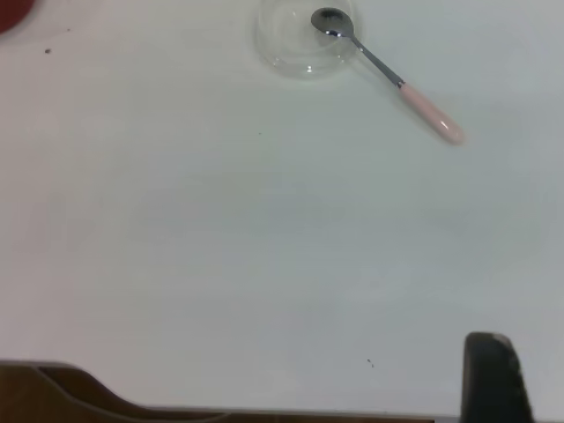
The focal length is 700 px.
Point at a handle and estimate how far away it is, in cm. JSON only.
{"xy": [445, 126], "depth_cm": 53.7}
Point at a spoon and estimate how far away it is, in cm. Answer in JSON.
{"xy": [329, 21], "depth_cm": 57.6}
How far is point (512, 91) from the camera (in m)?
0.551
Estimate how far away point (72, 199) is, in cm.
51.5
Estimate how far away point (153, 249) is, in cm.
49.9
